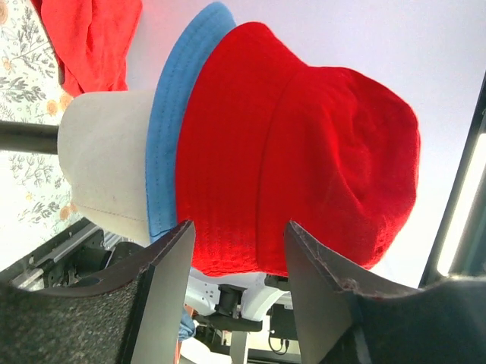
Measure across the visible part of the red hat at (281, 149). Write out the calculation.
Real size ≈ 17.2 cm
Opposite edges: (178, 149), (418, 149)
Size in pixels = 418 − 178 = 240 px
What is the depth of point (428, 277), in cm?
280.0
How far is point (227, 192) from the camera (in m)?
0.191
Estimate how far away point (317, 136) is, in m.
0.189
